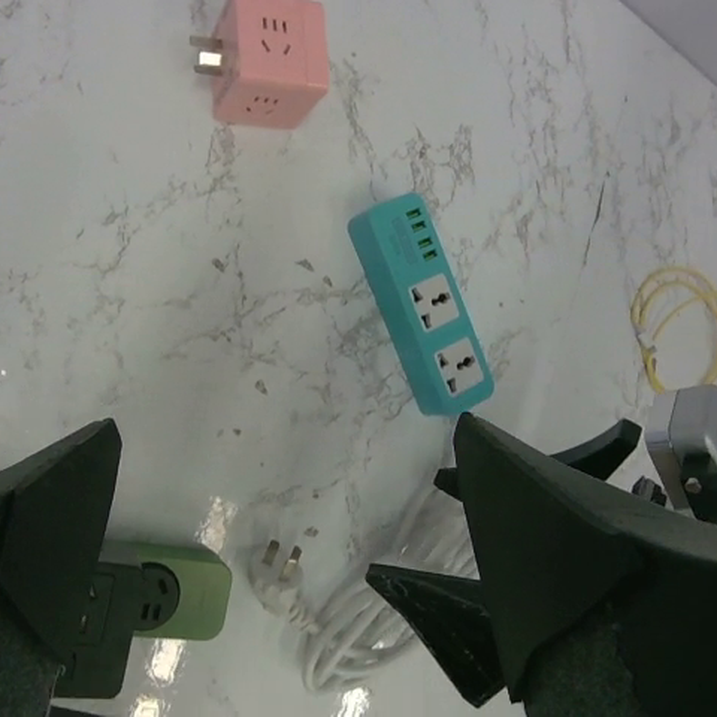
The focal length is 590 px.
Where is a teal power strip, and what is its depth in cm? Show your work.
Pixel: (396, 242)
Endpoints: (386, 322), (459, 292)
Span in pixels = √((459 − 386)² + (322 − 292)²) = 79 px
Physical span ≈ 5.6 cm
Depth = focal length × physical span ÷ span in pixels = 590 × 5.6 ÷ 79 = 41.8 cm
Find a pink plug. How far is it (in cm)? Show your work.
Pixel: (263, 56)
Endpoints: (197, 64), (327, 64)
Span in pixels = 327 − 197 = 130 px
Physical span ≈ 8.3 cm
Depth = focal length × physical span ÷ span in pixels = 590 × 8.3 ÷ 130 = 37.7 cm
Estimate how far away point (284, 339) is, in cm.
40.1
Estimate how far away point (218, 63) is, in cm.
36.9
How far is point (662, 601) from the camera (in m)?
0.07
